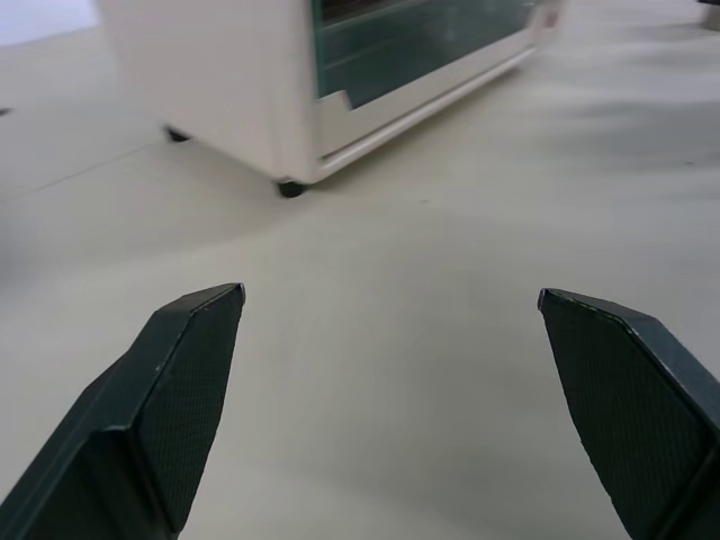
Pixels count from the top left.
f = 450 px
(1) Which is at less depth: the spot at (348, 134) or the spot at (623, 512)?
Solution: The nearer one is the spot at (623, 512).
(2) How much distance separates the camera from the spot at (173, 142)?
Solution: 32.4 centimetres from the camera.
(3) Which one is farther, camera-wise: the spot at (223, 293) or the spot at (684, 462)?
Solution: The spot at (223, 293) sits farther back.
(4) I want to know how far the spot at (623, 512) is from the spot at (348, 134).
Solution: About 21.4 centimetres, straight-line.
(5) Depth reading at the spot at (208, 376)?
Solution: The spot at (208, 376) sits about 7.8 centimetres away.
